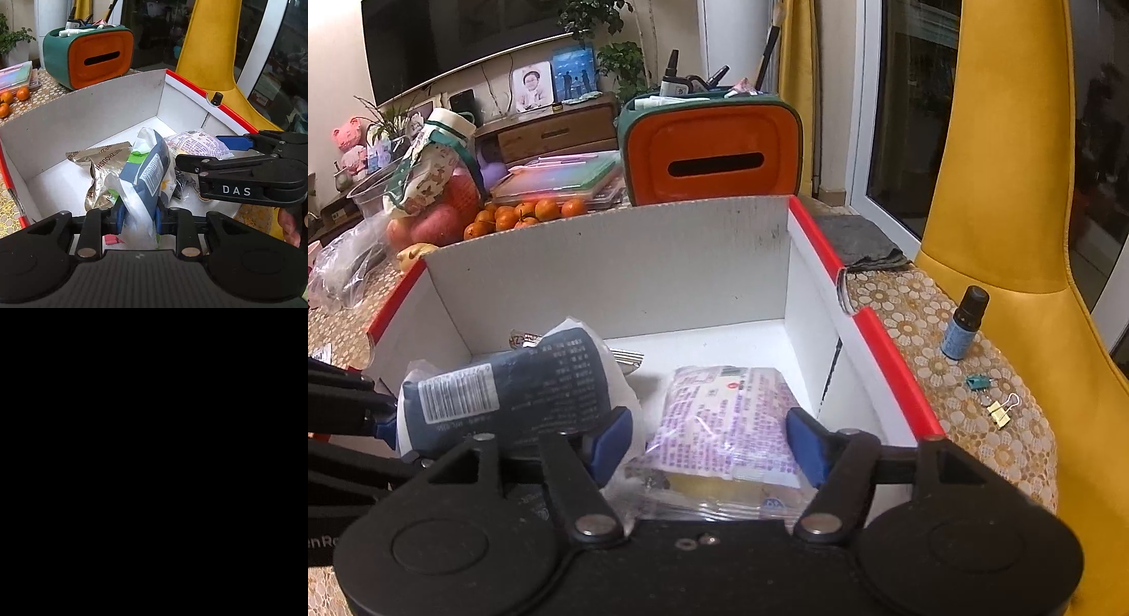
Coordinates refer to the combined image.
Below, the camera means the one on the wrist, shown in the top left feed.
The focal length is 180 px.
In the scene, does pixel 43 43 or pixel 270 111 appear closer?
pixel 43 43

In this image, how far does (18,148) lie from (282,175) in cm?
26.2

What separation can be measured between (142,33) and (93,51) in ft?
5.512

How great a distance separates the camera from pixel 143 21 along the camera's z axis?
1.460 m

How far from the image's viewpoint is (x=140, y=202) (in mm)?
108

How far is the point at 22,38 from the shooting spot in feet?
2.876

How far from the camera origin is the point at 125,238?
120 millimetres

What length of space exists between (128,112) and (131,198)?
0.206 meters

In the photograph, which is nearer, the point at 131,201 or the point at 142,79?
the point at 131,201

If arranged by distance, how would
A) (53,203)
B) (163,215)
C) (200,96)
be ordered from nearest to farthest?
(163,215)
(53,203)
(200,96)

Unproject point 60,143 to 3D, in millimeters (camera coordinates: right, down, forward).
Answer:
(-128, -14, 219)

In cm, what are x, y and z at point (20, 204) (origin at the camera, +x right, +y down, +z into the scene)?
(-10.3, 3.9, 10.5)

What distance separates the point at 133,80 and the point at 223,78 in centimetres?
32.6

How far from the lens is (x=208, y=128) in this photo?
27.2 cm

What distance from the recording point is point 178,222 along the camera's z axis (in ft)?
0.280

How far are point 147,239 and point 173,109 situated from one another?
0.246m

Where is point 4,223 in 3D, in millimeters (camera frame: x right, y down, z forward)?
(-200, 94, 161)

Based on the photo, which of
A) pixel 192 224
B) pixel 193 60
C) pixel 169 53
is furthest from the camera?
pixel 169 53

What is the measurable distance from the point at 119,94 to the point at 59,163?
0.137 metres

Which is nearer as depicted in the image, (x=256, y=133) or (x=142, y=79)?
(x=256, y=133)

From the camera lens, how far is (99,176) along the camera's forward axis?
184 mm

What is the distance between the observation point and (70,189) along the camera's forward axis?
21.9 cm

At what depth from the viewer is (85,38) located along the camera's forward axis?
26.8 centimetres
